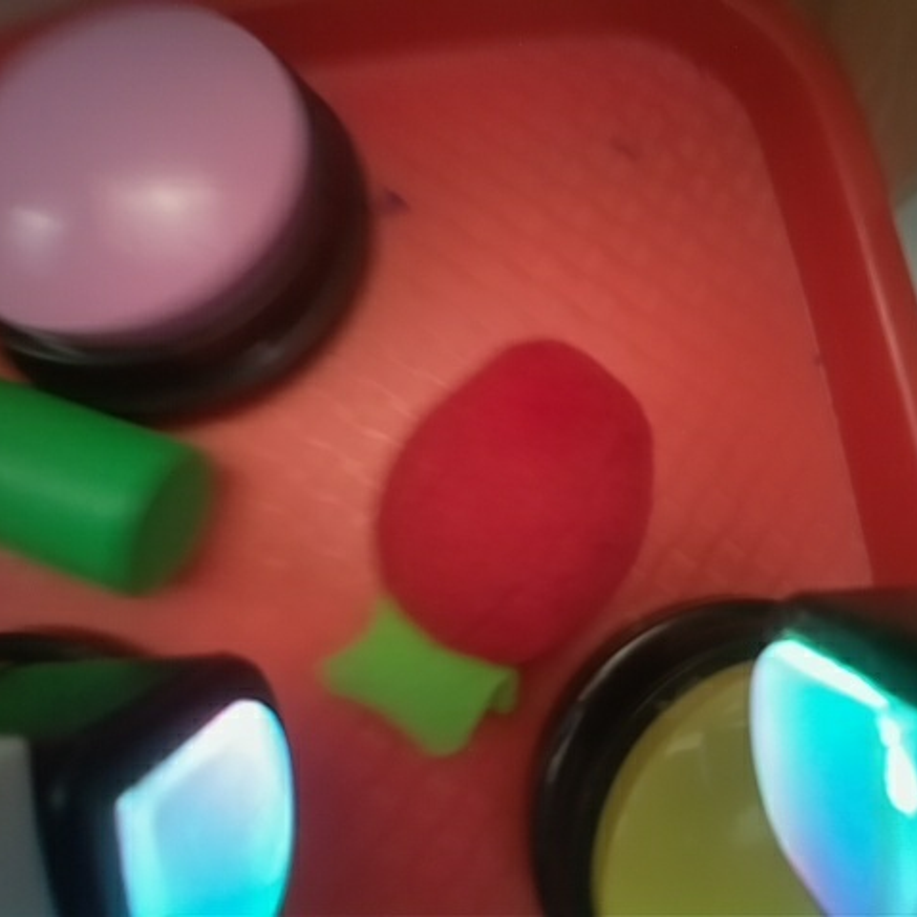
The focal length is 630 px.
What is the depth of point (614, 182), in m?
0.147
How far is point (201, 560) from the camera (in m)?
0.126
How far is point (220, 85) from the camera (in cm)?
10.7
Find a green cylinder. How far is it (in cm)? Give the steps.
Position in the image: (77, 488)
Opposite edges: (37, 558), (88, 412)
Span in the image = √((88 − 37)² + (558 − 412)²) = 155 px
Real span ≈ 2.7 cm
Depth = focal length × real span ÷ span in the image = 630 × 2.7 ÷ 155 = 11.0 cm
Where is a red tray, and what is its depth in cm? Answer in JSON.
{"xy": [633, 180], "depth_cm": 14.8}
